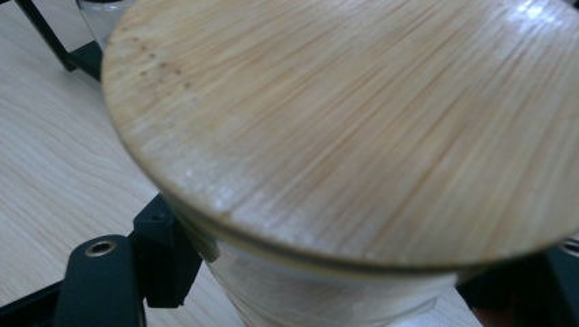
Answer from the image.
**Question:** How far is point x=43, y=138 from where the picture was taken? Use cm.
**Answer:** 26.3 cm

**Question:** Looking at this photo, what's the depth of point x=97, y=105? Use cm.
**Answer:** 28.8 cm

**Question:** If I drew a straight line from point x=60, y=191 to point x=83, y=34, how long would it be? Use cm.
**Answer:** 22.3 cm

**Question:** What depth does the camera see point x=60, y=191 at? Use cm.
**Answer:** 23.4 cm

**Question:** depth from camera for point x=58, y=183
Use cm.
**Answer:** 23.8 cm

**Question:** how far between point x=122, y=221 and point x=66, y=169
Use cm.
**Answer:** 7.5 cm

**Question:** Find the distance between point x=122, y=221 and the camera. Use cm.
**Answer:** 22.1 cm

